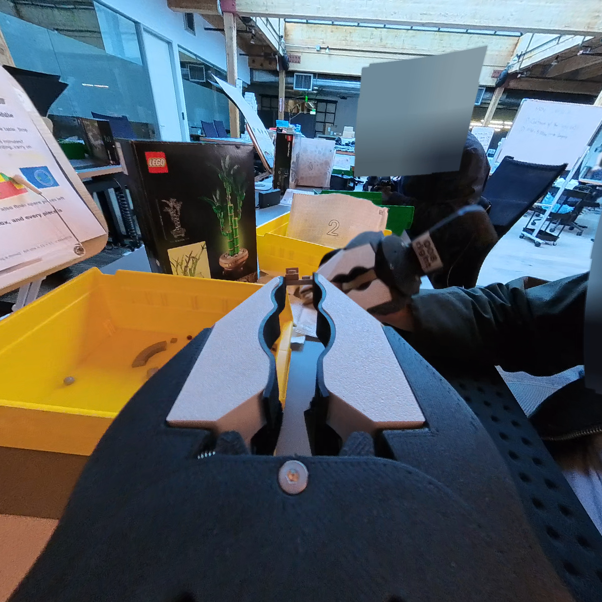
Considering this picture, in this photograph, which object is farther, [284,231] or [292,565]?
[284,231]

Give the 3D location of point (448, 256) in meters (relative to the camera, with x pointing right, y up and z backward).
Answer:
(0.150, 0.045, -0.257)

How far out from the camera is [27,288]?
1.114ft

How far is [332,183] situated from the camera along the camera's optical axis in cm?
126.4

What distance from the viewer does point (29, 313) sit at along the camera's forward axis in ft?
0.908

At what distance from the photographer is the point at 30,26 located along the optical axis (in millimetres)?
3094

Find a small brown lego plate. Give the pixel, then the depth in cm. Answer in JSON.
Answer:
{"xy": [295, 276], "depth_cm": 14.2}

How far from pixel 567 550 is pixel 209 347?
33.6 centimetres

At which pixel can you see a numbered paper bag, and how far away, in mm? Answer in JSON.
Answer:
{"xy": [335, 221], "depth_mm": 627}

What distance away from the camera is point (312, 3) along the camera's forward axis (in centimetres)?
427.3

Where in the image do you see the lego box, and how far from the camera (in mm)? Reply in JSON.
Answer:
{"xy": [195, 208], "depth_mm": 398}

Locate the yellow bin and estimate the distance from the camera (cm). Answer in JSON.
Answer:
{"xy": [97, 325], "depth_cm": 36.7}

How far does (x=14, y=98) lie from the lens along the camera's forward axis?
0.943 ft

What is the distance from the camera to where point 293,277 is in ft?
0.465

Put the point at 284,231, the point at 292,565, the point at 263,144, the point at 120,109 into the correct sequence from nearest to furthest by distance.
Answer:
1. the point at 292,565
2. the point at 284,231
3. the point at 263,144
4. the point at 120,109

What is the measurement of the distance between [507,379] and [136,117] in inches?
258.36

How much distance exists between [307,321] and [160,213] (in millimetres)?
282

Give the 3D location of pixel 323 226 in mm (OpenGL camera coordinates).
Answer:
(57, 187, -636)

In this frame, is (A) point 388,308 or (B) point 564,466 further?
(B) point 564,466

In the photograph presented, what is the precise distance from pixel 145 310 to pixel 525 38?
27.136 ft

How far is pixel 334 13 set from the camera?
4.260 metres
